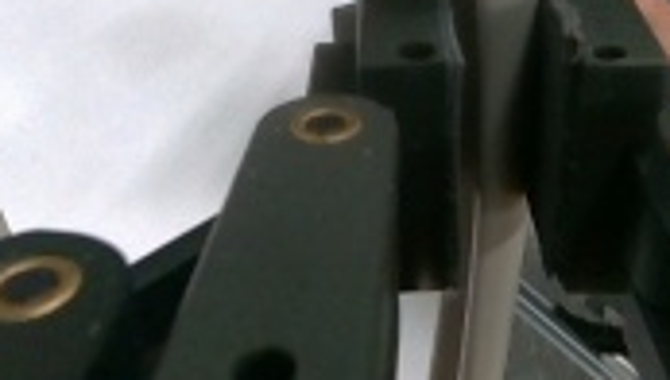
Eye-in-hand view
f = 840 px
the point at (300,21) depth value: 48 centimeters
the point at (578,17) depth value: 9 centimeters
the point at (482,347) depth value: 11 centimeters
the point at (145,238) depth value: 34 centimeters
